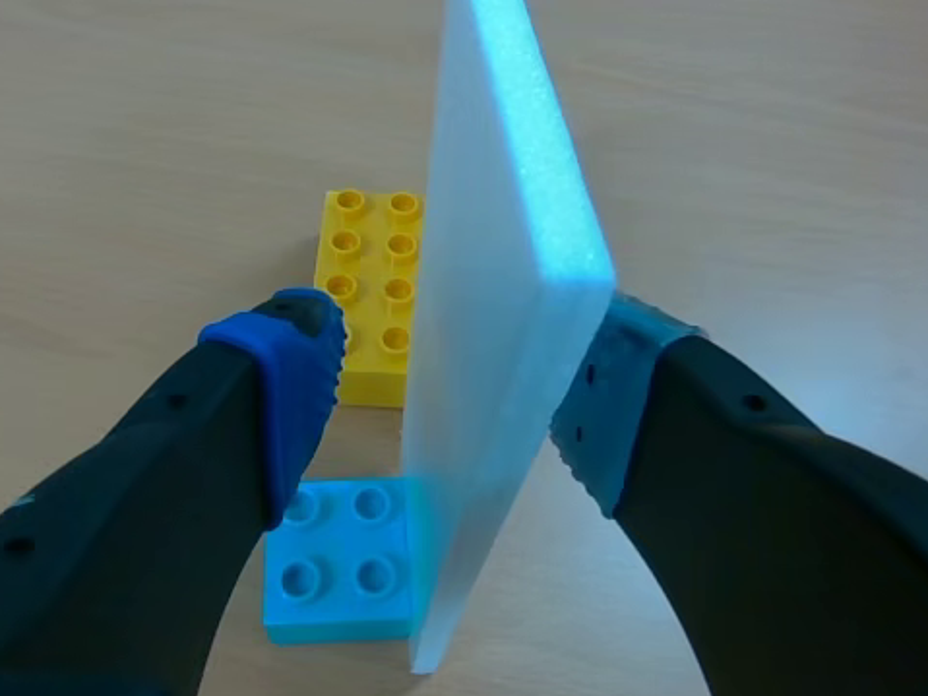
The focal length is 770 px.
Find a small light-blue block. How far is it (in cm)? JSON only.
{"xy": [334, 557], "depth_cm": 15.8}
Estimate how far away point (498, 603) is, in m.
0.17
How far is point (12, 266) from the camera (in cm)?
22.7
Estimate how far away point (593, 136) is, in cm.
26.8
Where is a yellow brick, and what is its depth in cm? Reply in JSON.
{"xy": [369, 231], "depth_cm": 21.4}
